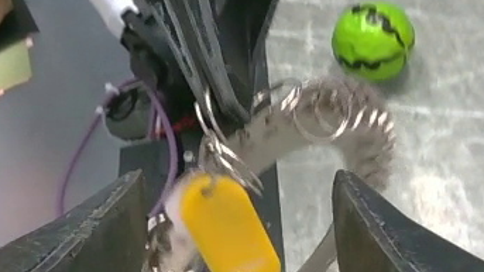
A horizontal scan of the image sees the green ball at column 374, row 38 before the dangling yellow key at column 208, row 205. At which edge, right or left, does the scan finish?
Left
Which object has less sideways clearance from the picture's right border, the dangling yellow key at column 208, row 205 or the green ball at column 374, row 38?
The green ball
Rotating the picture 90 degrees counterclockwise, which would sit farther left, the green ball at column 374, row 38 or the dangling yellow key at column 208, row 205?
The green ball
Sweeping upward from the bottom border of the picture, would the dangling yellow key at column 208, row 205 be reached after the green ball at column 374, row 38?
No
